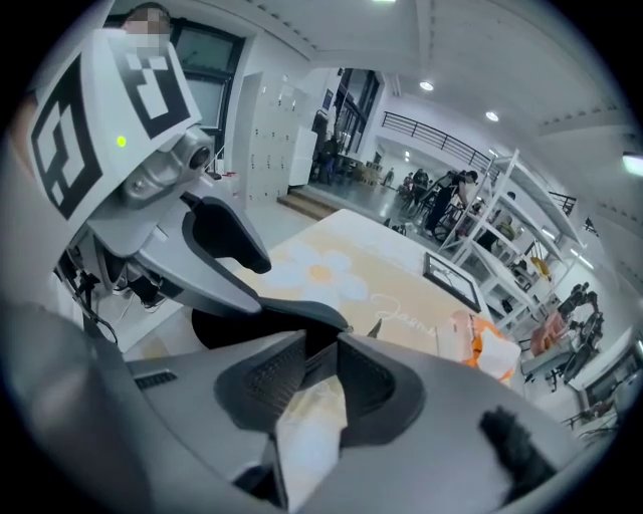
Camera-to-point (x=421, y=163) range, in centimeters? A rough figure will do.
=> 357
What's the camera-distance offset of point (x=259, y=130) beyond point (x=361, y=275), in centimeters? A rough figure will do.
=> 113
Where along the depth axis is point (x=447, y=168), counting from the camera, in centimeters? A rough figure will do.
=> 328
Camera-to-point (x=460, y=244) range, in centimeters? A rough figure will do.
=> 167
Judging by depth only, is point (x=338, y=280) nearer to the viewer than point (x=331, y=233)? Reply YES or NO.
=> YES.
Find the real distance, not the image one, between point (x=338, y=280) and point (x=447, y=168). Report lengths in centimeters. A rough figure will do.
=> 533
Estimate, in the real 3D scene, the distance from point (x=361, y=275) to point (x=460, y=244). Report lengths in centimeters. A rough figure will do.
=> 228
